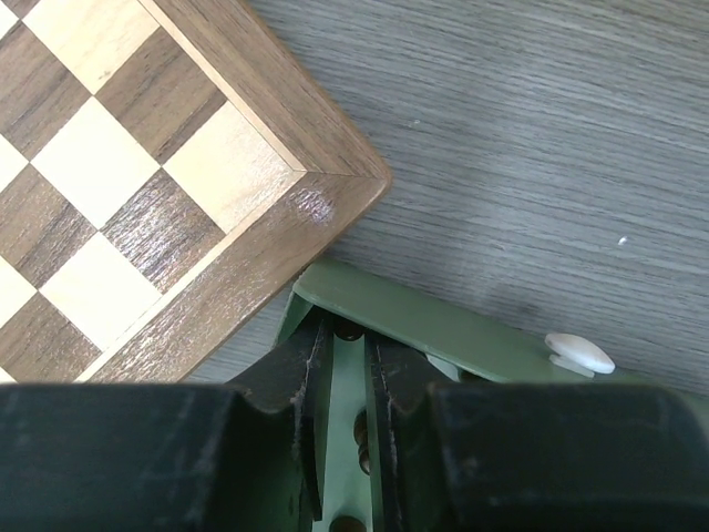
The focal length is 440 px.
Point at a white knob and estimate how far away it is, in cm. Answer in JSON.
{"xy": [582, 357], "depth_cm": 13.0}
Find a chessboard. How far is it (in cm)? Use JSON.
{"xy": [181, 169], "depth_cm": 13.9}
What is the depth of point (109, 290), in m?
0.145
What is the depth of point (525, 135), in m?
0.161
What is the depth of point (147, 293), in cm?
14.5
